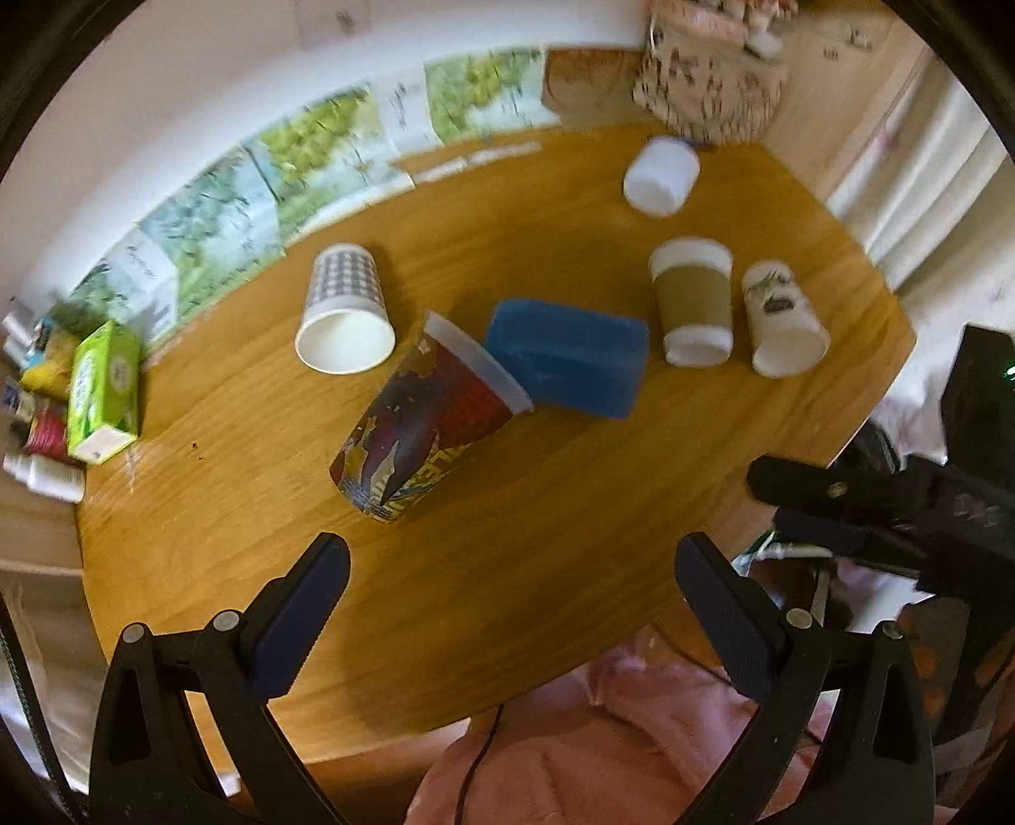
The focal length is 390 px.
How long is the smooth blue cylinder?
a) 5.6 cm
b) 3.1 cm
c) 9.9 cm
c
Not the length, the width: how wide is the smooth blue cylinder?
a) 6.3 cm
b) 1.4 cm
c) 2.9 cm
a
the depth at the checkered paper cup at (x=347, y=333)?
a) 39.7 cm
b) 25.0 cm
b
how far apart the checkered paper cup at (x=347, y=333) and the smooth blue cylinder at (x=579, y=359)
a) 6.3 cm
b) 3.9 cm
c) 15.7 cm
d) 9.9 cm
c
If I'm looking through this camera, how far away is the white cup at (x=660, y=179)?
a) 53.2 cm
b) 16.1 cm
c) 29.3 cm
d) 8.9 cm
c
